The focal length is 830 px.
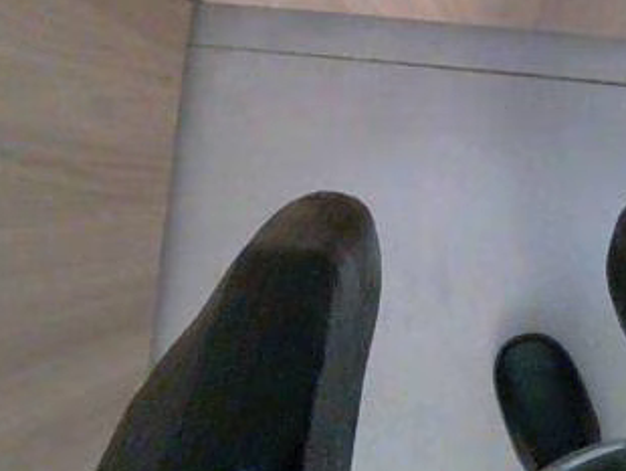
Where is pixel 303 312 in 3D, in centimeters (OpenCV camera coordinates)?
(-0.1, 0.6, 6.9)

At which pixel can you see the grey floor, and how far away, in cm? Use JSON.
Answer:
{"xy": [501, 215], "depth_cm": 66.5}

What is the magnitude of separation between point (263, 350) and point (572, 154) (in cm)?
62.4

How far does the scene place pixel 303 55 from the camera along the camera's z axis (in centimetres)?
69.4

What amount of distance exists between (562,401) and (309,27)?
1.223 ft

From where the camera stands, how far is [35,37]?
478 mm

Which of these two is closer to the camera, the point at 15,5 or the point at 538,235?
the point at 15,5

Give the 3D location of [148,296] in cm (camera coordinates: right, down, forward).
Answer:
(-12.7, 4.6, 68.2)

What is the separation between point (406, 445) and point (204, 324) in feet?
2.135

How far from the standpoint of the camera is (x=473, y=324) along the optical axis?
67.6cm

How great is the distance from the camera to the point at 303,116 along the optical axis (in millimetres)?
699

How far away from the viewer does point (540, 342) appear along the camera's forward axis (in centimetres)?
66.6

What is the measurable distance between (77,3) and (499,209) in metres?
0.351

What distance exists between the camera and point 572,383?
2.153 feet

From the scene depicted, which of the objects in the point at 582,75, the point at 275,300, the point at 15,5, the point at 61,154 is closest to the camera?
the point at 275,300

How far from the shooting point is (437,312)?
68.3 centimetres

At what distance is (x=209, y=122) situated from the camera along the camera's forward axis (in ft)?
2.361

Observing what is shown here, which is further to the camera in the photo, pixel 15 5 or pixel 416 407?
pixel 416 407
